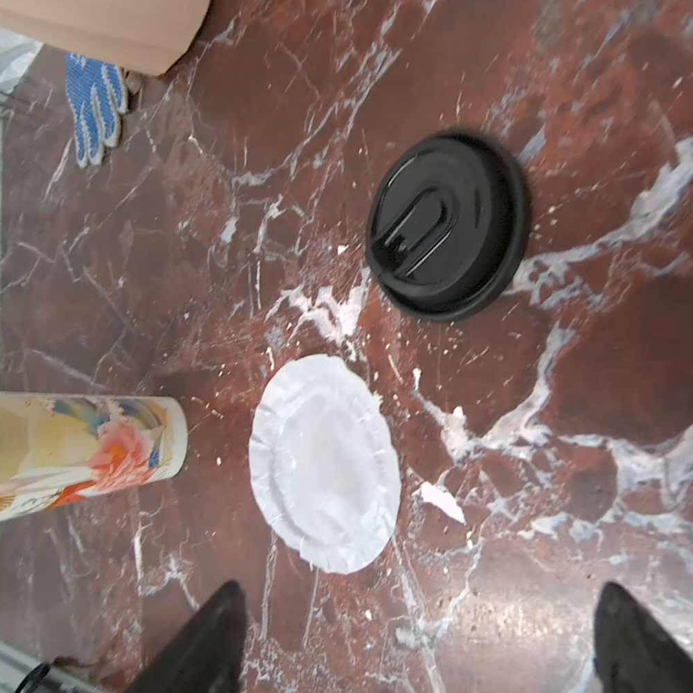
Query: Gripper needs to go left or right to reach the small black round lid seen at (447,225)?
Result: Right
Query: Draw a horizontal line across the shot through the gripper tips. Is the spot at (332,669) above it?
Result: No
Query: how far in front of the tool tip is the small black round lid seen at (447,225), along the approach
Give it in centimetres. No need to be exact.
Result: ~15 cm
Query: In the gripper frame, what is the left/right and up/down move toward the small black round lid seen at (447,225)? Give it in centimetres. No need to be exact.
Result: Right by 1 cm; up by 3 cm
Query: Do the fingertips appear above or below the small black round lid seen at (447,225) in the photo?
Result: Below
